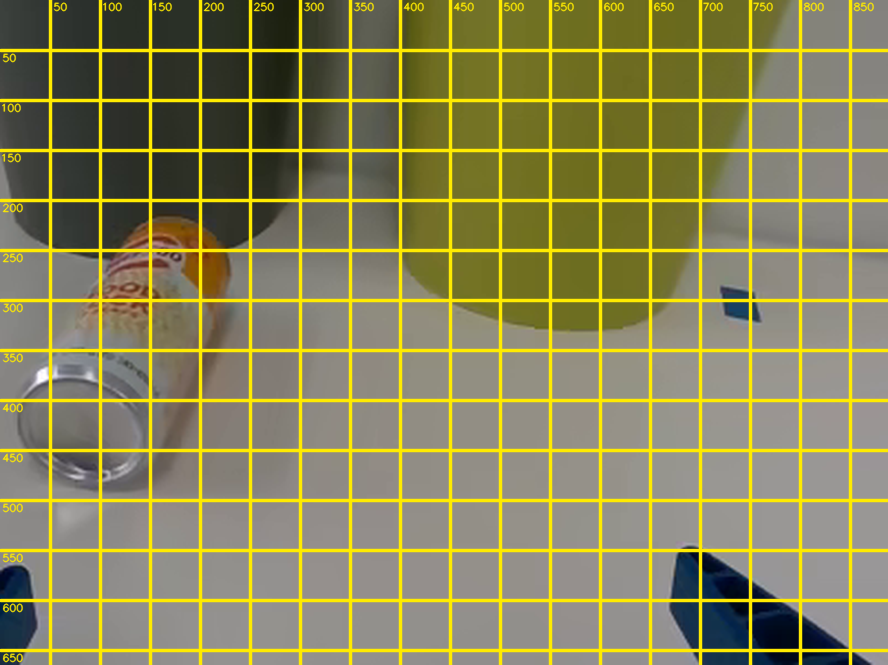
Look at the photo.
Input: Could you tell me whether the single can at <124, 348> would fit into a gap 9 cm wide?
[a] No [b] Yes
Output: [b] Yes
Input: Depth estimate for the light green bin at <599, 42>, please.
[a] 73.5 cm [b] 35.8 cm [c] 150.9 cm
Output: [b] 35.8 cm
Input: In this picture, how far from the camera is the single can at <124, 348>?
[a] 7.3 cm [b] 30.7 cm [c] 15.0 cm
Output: [b] 30.7 cm
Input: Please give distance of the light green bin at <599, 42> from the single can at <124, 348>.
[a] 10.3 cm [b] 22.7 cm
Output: [b] 22.7 cm
